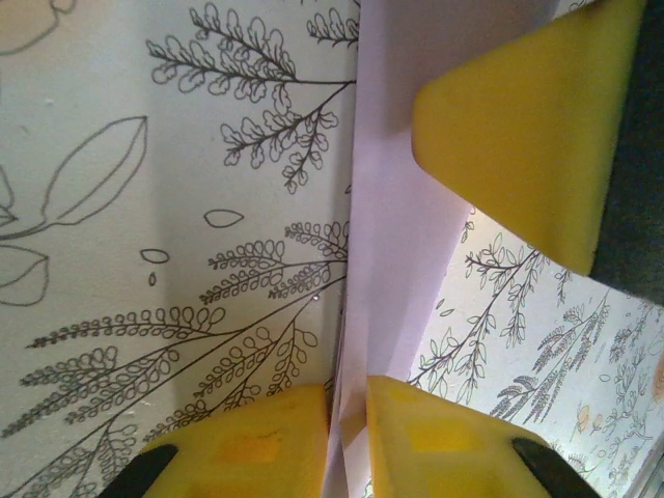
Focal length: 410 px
* **depth reading for point (424, 71):** 4 inches.
* **point (599, 319) depth (from camera):** 7 inches.
* **distance from camera to point (647, 34):** 2 inches.
* **point (421, 360) distance from viewpoint:** 4 inches.
